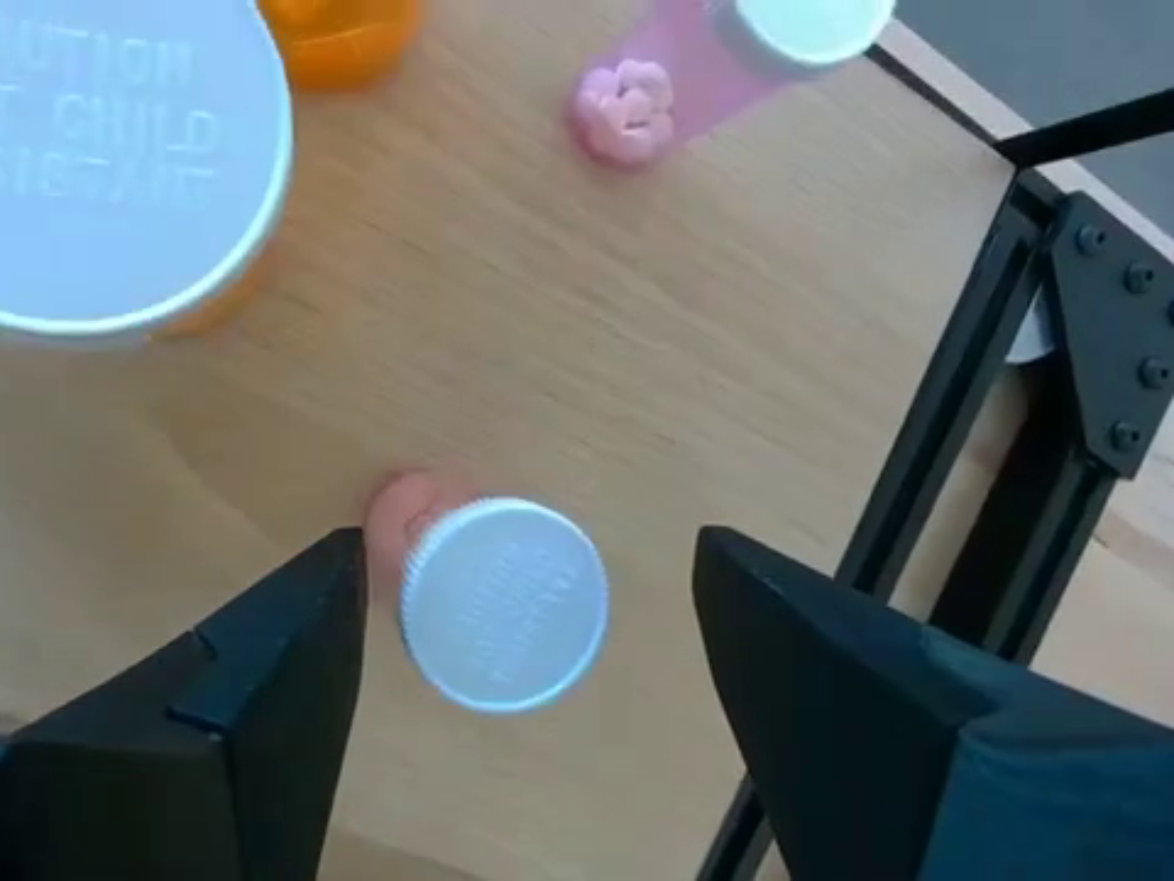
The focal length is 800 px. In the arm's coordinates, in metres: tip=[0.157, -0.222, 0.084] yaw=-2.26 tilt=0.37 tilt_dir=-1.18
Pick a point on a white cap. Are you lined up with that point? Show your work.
White cap: at (52, 135)
Going straight down, the gripper lands at: (485, 524)
Error right in the image ~ -0.058 m
Error up in the image ~ 0.050 m
Image right, in the arm's axes = (cos(yaw), sin(yaw)) = (cos(-2.26), sin(-2.26)) = (-0.636, -0.772)
Image up, in the arm's axes = (-sin(yaw), cos(yaw)) = (0.772, -0.636)
Move = error right * image right + error up * image up = -0.058 * (-0.636, -0.772) + 0.050 * (0.772, -0.636) = (0.075, 0.013) m
Target = tip + move = (0.157, -0.222) + (0.075, 0.013) = (0.232, -0.209) m
Length of the move = sqrt(0.075**2 + 0.013**2) = 0.076 m
Lined up (within 0.02 m)? 0.076 >= 0.02, so no
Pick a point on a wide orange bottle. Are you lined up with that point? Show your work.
Wide orange bottle: at (341, 37)
Going straight down, the gripper lands at: (485, 524)
Error right in the image ~ -0.029 m
Error up in the image ~ 0.089 m
Image right, in the arm's axes = (cos(yaw), sin(yaw)) = (cos(-2.26), sin(-2.26)) = (-0.636, -0.772)
Image up, in the arm's axes = (-sin(yaw), cos(yaw)) = (0.772, -0.636)
Move = error right * image right + error up * image up = -0.029 * (-0.636, -0.772) + 0.089 * (0.772, -0.636) = (0.087, -0.034) m
Target = tip + move = (0.157, -0.222) + (0.087, -0.034) = (0.244, -0.256) m
Length of the move = sqrt(0.087**2 + (-0.034)**2) = 0.093 m
Lined up (within 0.02 m)? 0.093 >= 0.02, so no
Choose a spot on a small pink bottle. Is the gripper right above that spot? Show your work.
Small pink bottle: at (710, 52)
Going straight down, the gripper lands at: (485, 524)
Error right in the image ~ 0.023 m
Error up in the image ~ 0.075 m
Image right, in the arm's axes = (cos(yaw), sin(yaw)) = (cos(-2.26), sin(-2.26)) = (-0.636, -0.772)
Image up, in the arm's axes = (-sin(yaw), cos(yaw)) = (0.772, -0.636)
Move = error right * image right + error up * image up = 0.023 * (-0.636, -0.772) + 0.075 * (0.772, -0.636) = (0.043, -0.065) m
Target = tip + move = (0.157, -0.222) + (0.043, -0.065) = (0.200, -0.287) m
Length of the move = sqrt(0.043**2 + (-0.065)**2) = 0.078 m
Lined up (within 0.02 m)? 0.078 >= 0.02, so no
